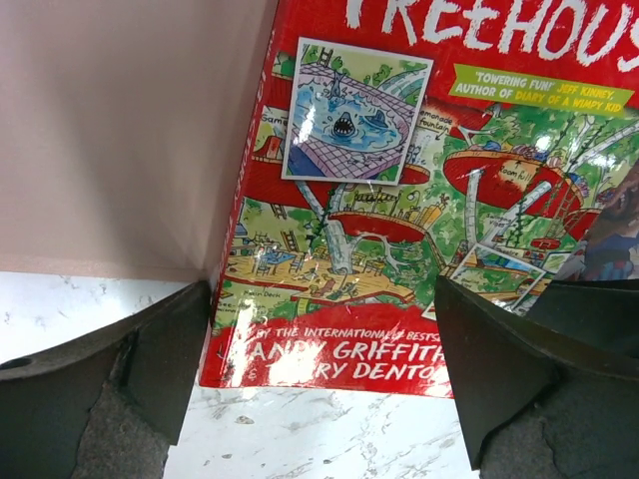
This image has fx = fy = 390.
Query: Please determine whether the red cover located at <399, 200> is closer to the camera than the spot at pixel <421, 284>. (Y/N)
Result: Y
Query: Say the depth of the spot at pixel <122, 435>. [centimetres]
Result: About 8.5 cm.
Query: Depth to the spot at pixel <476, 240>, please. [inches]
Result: The camera is 5.7 in from the spot at pixel <476, 240>.
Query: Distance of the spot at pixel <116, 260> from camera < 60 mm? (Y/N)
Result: N
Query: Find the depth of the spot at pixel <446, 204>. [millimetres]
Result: I'd say 133 mm.
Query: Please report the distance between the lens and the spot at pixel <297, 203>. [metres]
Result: It's roughly 0.122 m from the lens.
